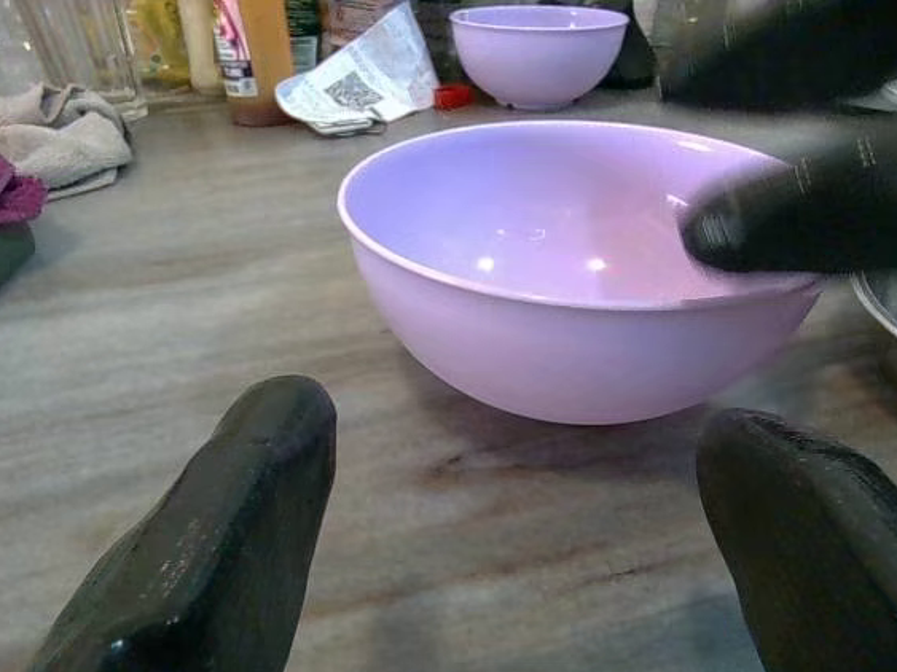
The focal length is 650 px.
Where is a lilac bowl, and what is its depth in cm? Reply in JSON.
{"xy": [537, 56], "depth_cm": 46.8}
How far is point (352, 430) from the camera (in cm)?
19.1
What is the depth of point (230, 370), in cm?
21.8
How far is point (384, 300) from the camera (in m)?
0.17
